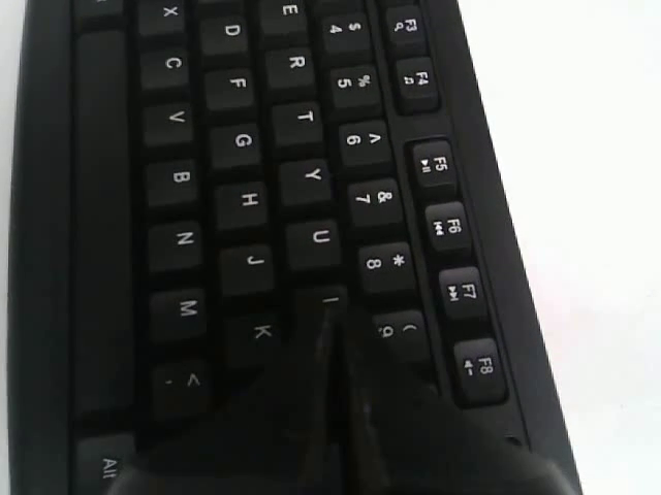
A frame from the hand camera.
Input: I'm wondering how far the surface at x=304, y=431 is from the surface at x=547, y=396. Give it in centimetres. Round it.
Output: 9 centimeters
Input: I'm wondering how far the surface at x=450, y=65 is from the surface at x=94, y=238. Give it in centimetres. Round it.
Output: 12 centimeters
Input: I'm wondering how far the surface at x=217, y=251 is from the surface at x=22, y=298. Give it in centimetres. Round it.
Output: 5 centimeters
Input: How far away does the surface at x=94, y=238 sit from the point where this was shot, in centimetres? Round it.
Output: 14 centimeters
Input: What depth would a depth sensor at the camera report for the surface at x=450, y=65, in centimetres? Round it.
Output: 16 centimeters
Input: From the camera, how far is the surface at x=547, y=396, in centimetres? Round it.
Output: 13 centimeters
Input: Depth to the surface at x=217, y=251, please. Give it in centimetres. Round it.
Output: 14 centimeters
